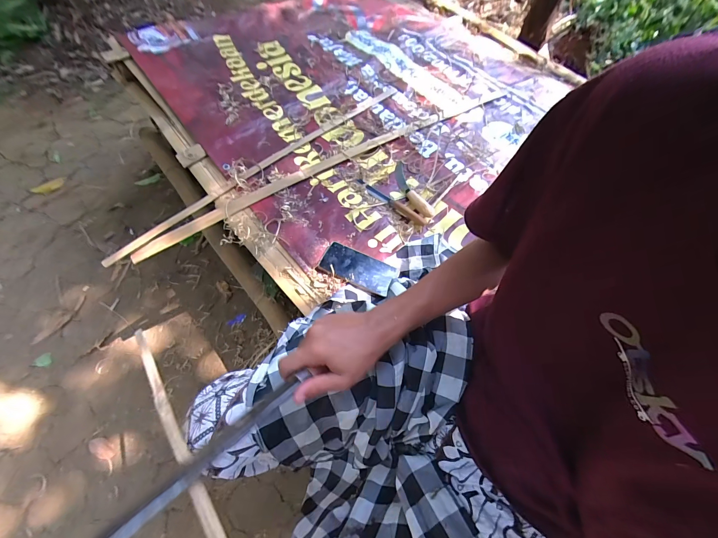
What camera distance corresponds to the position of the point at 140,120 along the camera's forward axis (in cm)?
157.3

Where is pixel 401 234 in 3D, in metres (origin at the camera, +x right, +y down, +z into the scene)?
(0.100, -0.080, 0.711)

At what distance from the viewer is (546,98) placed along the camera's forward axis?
0.973 m

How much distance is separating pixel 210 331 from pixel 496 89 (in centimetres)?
123.7

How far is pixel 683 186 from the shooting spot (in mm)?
163

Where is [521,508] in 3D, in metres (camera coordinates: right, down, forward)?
(0.192, 0.284, 0.361)

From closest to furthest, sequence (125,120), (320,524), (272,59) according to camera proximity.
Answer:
(320,524) < (272,59) < (125,120)

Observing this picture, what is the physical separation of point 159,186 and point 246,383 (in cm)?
132.0

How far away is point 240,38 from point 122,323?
1071mm

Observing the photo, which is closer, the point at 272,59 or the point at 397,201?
the point at 397,201

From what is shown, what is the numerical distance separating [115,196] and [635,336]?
5.554ft

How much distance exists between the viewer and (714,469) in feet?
0.555

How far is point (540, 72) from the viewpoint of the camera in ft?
3.422

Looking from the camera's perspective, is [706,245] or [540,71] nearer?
[706,245]

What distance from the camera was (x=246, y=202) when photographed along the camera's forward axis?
75.6cm

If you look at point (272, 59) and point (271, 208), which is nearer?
point (271, 208)

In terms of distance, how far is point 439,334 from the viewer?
425 mm

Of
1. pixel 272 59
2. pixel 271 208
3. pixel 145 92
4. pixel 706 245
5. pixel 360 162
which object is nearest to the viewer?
pixel 706 245

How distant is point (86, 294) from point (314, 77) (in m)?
1.097

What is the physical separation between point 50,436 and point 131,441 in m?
0.224

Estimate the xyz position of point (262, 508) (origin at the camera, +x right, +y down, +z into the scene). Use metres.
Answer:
(-0.264, 0.657, 0.835)

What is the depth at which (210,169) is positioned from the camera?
0.794 meters

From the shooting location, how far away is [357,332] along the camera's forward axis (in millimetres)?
346
